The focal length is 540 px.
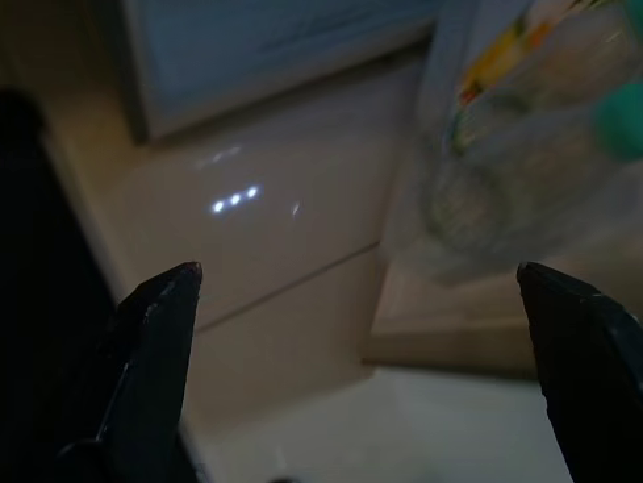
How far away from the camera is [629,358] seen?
2.86 inches

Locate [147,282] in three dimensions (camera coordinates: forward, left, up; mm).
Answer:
(93, 30, -7)

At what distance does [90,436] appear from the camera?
0.210ft

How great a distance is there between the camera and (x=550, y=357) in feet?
0.30

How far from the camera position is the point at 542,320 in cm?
9.6

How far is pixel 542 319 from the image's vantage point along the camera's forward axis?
0.317 ft

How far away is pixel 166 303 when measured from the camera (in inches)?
3.48

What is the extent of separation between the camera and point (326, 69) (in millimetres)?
827

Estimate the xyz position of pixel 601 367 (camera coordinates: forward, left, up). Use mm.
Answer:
(77, -41, -18)

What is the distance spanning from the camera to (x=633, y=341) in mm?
75

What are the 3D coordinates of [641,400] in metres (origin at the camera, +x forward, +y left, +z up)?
(0.069, -0.041, -0.021)

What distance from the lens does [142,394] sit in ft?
0.25
